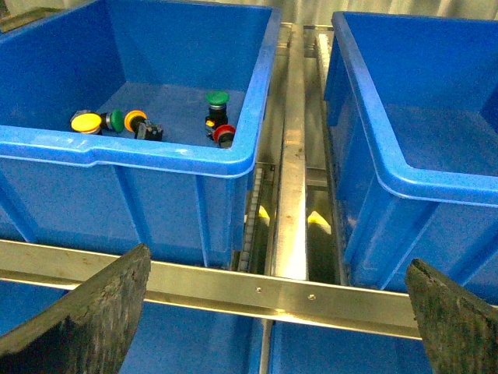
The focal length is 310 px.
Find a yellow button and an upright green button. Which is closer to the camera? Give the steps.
Yellow button: pixel (85, 123), depth ~ 47.8 cm
Upright green button: pixel (216, 100), depth ~ 54.6 cm
Depths: 47.8 < 54.6
Answer: yellow button
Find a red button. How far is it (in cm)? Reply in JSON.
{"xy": [223, 130], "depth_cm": 52.3}
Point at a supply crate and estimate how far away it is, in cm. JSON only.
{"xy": [156, 160], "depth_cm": 22.5}
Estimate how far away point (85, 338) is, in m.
0.066
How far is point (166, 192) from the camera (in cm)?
26.1
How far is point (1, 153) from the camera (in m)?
0.234
